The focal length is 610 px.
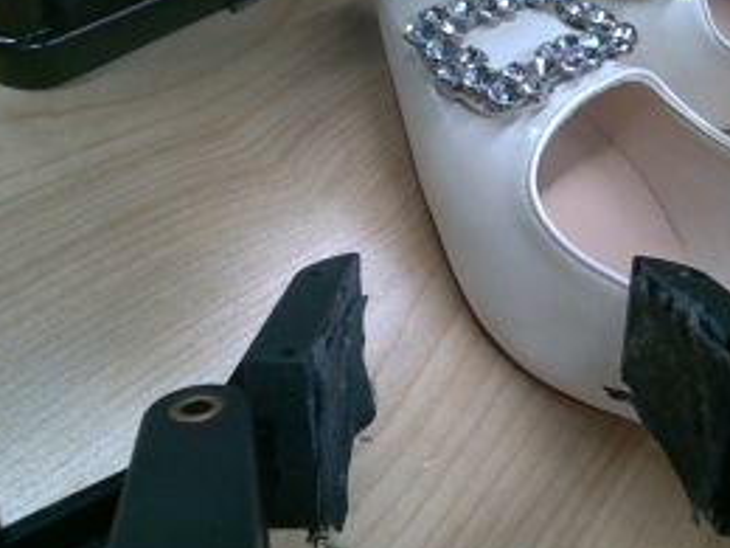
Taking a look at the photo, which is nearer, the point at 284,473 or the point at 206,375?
the point at 284,473

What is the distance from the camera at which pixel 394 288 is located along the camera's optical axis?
0.526 feet

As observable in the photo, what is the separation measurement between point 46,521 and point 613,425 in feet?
0.443

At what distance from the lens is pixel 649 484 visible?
0.152 metres

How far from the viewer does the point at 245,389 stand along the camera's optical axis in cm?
7.6

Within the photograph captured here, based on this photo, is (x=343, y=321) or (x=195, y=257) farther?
(x=195, y=257)

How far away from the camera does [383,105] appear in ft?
0.614

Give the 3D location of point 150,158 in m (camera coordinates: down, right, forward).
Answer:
(-0.029, -0.053, 0.161)

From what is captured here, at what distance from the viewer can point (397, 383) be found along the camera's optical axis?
0.488 feet

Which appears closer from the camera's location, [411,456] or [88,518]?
[88,518]

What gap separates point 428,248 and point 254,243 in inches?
1.82

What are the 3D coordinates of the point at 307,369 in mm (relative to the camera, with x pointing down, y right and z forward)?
(12, -7, 75)

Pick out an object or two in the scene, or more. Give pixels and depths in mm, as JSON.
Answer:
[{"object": "buckle", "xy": [523, 35], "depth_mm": 154}]

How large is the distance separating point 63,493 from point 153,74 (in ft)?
0.352

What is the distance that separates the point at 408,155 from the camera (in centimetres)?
18.1

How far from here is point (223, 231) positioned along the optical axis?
156 mm

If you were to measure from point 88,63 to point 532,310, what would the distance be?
128mm

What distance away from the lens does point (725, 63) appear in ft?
0.578
